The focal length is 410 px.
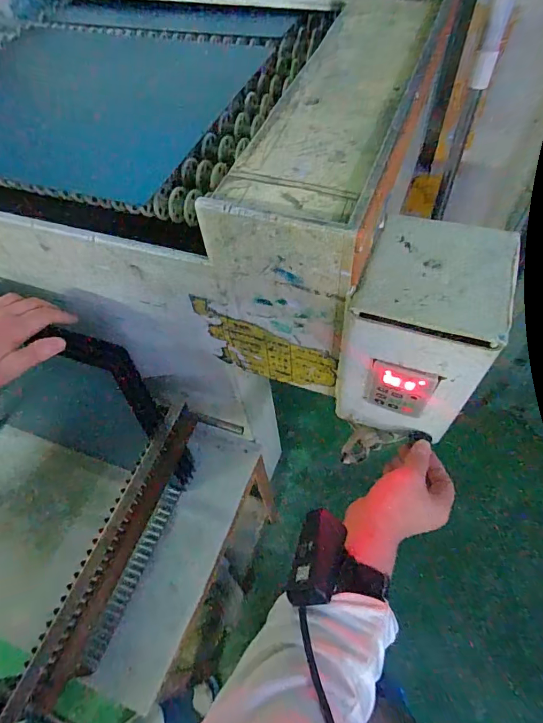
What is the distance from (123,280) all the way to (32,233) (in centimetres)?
11.4

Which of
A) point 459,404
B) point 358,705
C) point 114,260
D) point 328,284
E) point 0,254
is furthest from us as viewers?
point 0,254

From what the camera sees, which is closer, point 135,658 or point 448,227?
point 448,227

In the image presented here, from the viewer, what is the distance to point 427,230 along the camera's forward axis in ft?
1.285

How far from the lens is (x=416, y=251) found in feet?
1.245

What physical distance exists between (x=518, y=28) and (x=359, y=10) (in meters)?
0.274

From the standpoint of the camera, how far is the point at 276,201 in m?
0.359

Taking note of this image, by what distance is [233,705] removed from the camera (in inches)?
10.52

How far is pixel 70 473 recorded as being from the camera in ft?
2.743

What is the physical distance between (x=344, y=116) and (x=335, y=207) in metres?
0.145

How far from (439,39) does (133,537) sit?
757mm

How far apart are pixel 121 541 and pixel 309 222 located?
0.494m

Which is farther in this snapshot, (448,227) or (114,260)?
(114,260)

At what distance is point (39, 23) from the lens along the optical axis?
780 millimetres

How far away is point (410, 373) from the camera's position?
38.7cm

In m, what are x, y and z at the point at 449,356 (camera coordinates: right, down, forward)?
(0.152, -0.004, 0.356)

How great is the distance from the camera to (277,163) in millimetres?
387

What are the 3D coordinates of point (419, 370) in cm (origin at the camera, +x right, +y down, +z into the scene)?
(13.7, 0.9, 38.4)

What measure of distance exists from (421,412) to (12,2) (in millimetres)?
1057

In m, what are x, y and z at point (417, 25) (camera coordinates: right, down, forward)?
(0.183, -0.421, 0.520)

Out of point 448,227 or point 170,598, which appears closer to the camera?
point 448,227

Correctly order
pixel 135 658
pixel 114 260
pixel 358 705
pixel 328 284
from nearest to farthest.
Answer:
pixel 358 705 < pixel 328 284 < pixel 114 260 < pixel 135 658

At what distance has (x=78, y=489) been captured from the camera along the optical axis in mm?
821
